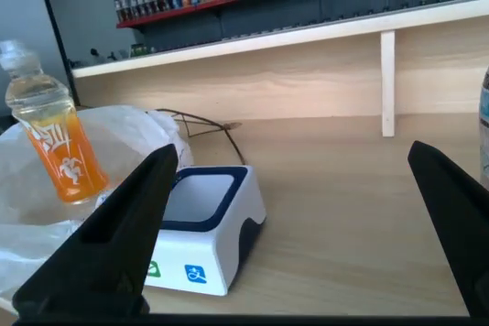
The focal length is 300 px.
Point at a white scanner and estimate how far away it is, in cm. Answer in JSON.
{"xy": [206, 229], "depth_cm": 24.3}
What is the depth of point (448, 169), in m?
0.097
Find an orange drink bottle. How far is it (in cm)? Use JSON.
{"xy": [55, 128], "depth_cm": 39.4}
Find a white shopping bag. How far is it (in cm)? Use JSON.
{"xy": [128, 124], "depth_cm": 50.5}
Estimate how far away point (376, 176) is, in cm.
36.8
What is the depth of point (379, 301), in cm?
22.0
